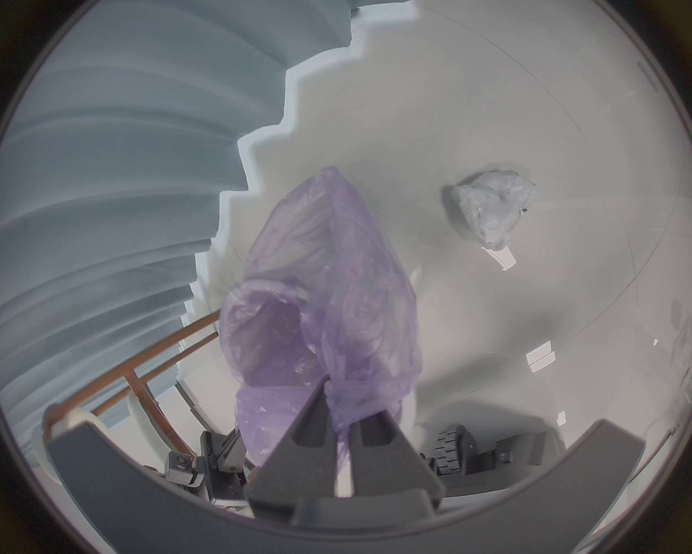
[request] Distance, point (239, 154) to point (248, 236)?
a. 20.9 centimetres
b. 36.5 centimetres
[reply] a
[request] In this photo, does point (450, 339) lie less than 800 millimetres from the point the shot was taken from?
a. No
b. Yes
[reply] b
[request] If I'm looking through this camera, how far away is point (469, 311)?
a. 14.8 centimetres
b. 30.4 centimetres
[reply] b
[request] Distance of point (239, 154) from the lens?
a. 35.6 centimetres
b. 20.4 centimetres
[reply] a
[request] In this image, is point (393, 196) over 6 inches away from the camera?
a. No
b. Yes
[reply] b
